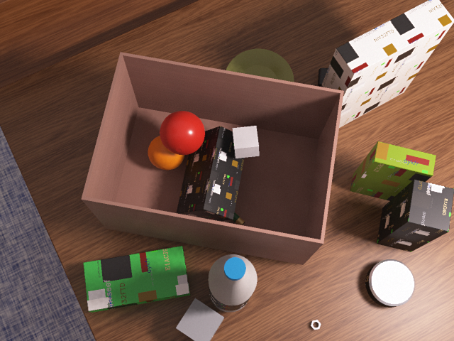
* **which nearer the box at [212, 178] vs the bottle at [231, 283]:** the bottle
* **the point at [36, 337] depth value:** 1.81m
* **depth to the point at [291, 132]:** 1.18m
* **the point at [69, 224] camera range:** 1.13m
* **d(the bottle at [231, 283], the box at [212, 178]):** 0.25m
